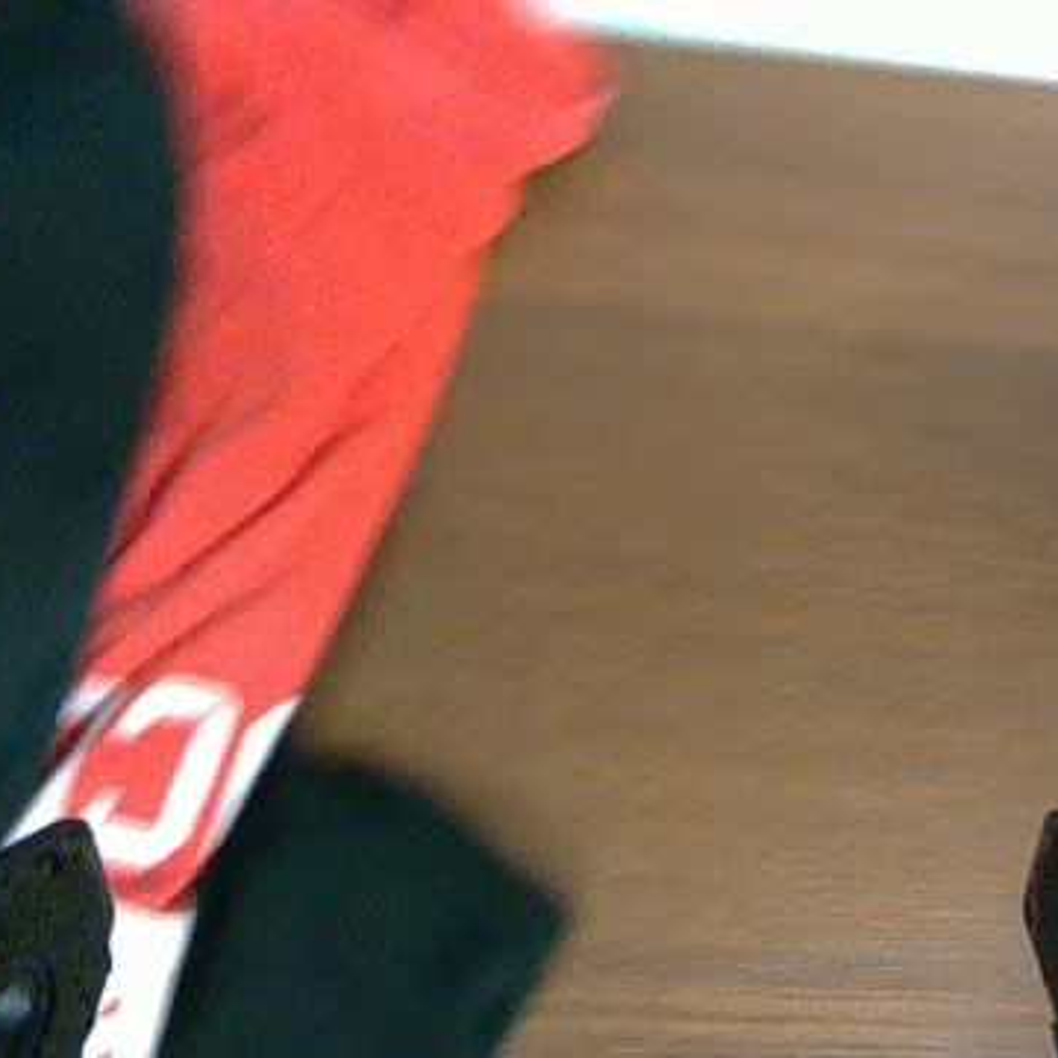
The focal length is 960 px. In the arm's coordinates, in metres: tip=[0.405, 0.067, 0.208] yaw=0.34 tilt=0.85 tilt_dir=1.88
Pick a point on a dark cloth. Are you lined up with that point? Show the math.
Dark cloth: at (374, 936)
Spot straight below the gripper: (547, 903)
Error right in the picture ≈ -0.049 m
Error up in the picture ≈ -0.009 m
Picture right, in the arm's axes = (cos(yaw), sin(yaw)) = (cos(0.34), sin(0.34)) = (0.943, 0.333)
Picture up, in the arm's axes = (-sin(yaw), cos(yaw)) = (-0.333, 0.943)
Move = error right × picture right + error up × picture up = -0.049 × (0.943, 0.333) + (-0.009) × (-0.333, 0.943) = (-0.043, -0.025) m
New position = tip + move = (0.405, 0.067) + (-0.043, -0.025) = (0.362, 0.042) m
Length of the move = √((-0.043)² + (-0.025)²) = 0.050 m
Lined up (within 0.02 m)? 0.050 ≥ 0.02, so no
